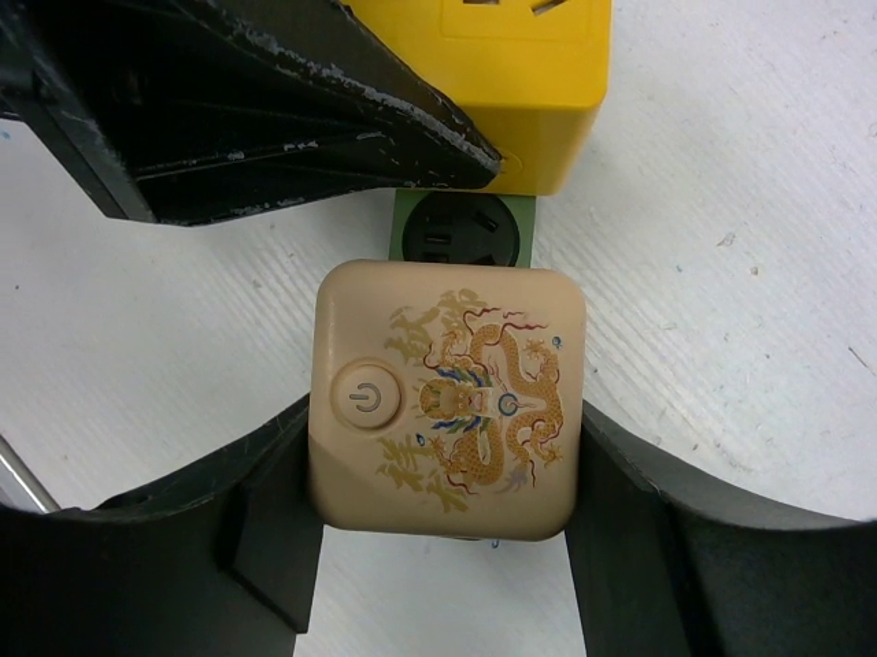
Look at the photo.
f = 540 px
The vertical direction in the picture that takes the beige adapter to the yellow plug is up.
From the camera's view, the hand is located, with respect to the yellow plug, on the left.
